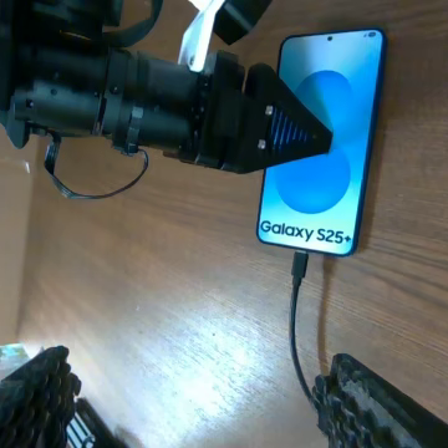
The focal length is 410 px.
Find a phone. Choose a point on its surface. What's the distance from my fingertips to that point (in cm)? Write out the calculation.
Where the fingertips would meet: pixel (199, 371), depth: about 9.5 cm
Phone: pixel (332, 61), depth: about 29.2 cm
Ahead = object depth - fingertip depth = 29.2 - 9.5 = 19.7 cm
Right of the fingertips: about 9.6 cm
Down from the fingertips: about -15.2 cm
Distance = sqrt(ahead^2 + right^2 + down^2) = sqrt(19.7^2 + 9.6^2 + (-15.2)^2) = 26.7 cm
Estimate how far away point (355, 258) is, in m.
0.29
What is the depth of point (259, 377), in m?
0.35
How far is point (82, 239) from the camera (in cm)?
64.4
